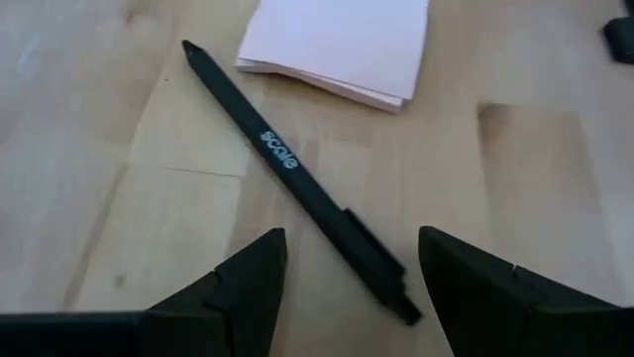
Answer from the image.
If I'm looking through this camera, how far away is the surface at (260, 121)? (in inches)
4.6
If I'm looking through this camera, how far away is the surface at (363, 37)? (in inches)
5.0
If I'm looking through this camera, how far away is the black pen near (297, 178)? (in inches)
4.2
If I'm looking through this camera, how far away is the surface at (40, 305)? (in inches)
3.6
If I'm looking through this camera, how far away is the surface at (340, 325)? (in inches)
3.7
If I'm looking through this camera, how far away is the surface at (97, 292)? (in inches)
3.7
